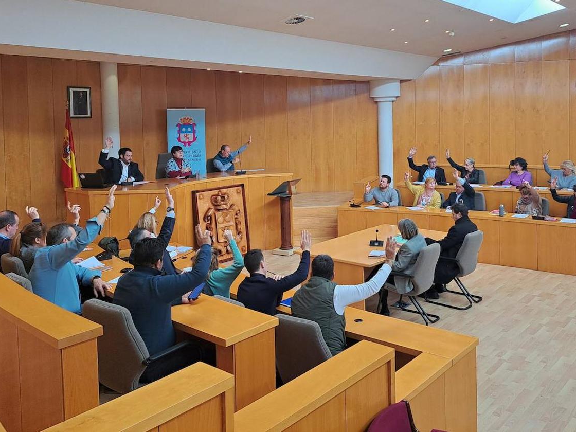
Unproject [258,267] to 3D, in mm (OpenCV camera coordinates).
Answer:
(-216, 385, 4362)

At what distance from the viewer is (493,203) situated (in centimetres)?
940

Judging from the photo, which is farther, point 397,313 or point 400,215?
point 400,215

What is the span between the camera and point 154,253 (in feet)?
11.0

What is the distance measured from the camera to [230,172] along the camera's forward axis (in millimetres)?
9557

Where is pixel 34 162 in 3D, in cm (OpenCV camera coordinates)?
(-444, -94, 1030)

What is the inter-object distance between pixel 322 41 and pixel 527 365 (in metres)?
7.61

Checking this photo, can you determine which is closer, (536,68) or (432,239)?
(432,239)

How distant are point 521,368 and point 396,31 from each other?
24.1 ft

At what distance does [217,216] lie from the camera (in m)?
8.64

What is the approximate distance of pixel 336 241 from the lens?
23.4ft

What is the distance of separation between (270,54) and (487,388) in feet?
23.2

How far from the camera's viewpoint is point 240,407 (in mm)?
3040

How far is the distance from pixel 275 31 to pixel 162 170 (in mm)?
3096

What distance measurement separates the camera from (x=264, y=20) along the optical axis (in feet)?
30.1

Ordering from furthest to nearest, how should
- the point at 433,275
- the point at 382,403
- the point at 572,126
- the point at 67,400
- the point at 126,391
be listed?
the point at 572,126
the point at 433,275
the point at 126,391
the point at 382,403
the point at 67,400

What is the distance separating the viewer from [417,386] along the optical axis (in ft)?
10.1

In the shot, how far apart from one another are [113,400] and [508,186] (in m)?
9.21

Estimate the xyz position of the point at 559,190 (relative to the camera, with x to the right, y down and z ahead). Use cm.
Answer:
(415, -40, 890)

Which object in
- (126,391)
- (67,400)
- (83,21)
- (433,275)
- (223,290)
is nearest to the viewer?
(67,400)

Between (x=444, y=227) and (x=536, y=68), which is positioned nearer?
(x=444, y=227)

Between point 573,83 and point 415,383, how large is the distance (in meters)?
11.3

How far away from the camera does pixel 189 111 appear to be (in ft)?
38.8
